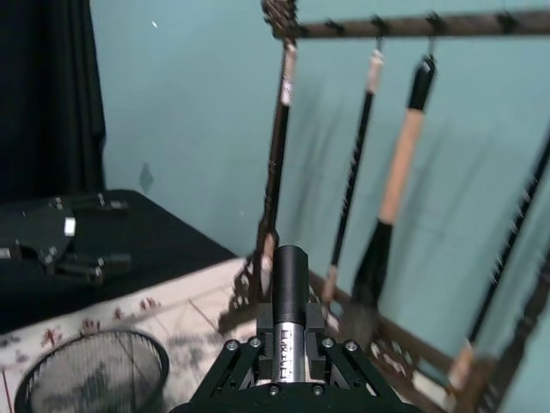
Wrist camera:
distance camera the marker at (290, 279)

About 6.6 in.

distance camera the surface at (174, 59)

About 24.8 in.

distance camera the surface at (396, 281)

About 16.0 in.

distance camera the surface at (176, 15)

About 23.6 in.

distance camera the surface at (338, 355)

About 5.5 in.

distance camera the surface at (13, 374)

About 12.5 in.

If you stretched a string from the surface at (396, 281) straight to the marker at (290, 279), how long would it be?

~11.2 in

